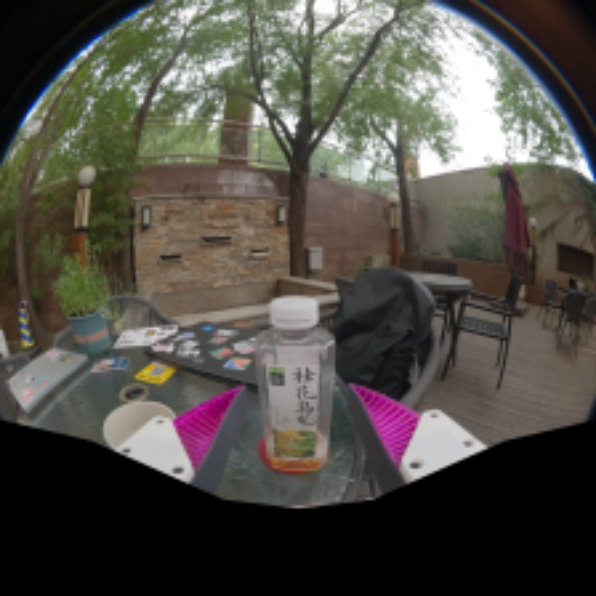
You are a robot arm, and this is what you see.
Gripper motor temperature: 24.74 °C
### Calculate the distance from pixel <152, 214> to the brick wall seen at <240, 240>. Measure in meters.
1.41 m

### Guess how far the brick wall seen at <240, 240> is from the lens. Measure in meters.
3.35 m

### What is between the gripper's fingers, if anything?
A clear plastic bottle.

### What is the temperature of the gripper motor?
The gripper motor temperature is 24.74 °C.

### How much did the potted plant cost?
I can't tell the plant's price from a photo.

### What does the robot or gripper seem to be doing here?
It seems to be picking up or setting down an item on an outdoor glass table.

